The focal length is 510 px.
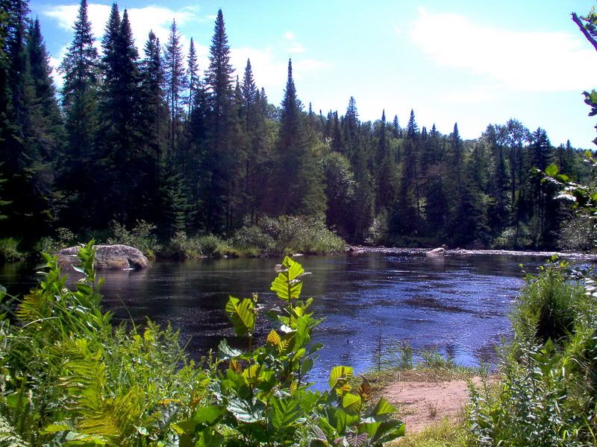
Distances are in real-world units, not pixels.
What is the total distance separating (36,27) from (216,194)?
2197cm

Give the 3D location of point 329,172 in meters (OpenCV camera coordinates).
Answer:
(3.49, -5.76, 57.09)

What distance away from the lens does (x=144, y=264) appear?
24.9 meters

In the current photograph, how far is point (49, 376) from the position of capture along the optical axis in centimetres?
185

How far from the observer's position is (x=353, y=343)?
10125mm

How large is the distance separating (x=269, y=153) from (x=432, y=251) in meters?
18.0

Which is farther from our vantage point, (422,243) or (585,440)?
(422,243)

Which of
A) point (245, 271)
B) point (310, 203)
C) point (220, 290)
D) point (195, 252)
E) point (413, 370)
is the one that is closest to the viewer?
point (413, 370)

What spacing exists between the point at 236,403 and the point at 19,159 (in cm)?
3136

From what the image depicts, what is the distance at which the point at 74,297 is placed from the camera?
97.0 inches

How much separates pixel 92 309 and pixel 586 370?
2.90 m

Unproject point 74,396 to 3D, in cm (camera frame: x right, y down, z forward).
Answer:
(-69, 53, 156)

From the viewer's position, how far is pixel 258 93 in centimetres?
5491

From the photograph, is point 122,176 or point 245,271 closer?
point 245,271

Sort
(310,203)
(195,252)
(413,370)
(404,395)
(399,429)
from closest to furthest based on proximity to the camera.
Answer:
(399,429) < (404,395) < (413,370) < (195,252) < (310,203)

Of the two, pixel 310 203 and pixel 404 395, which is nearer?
pixel 404 395

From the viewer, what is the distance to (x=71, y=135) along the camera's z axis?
116ft

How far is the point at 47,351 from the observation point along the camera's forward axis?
2.08m

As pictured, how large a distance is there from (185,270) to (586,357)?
21039 millimetres

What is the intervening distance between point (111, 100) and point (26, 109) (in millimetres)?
6638

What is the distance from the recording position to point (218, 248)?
33.5 meters

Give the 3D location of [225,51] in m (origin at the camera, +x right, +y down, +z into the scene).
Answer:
(-6.41, -15.21, 44.62)

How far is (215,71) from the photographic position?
44312 millimetres
